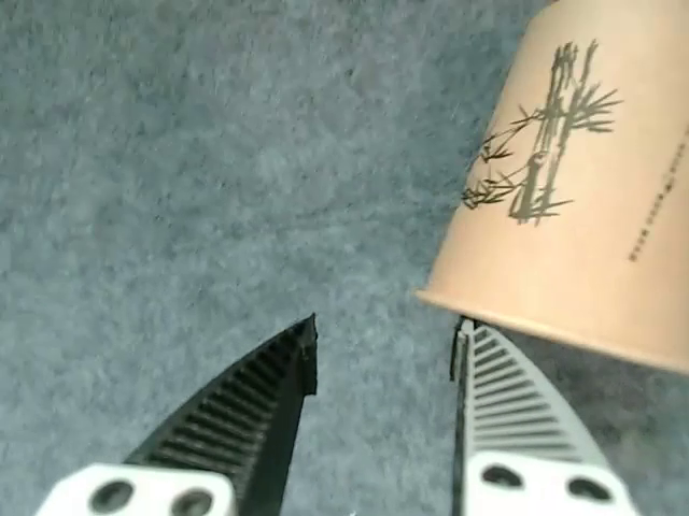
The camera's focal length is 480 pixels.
How far does the camera sit from the spot at (129, 419), in inches?
9.4 in, roughly.

How far does the camera sit from the spot at (506, 20), in inches?
7.0 in, roughly.

How far does the camera sit from the spot at (289, 206), in inches?
8.2 in, roughly.

How far does the camera sit from the spot at (178, 382), in inches?
9.0 in, roughly.

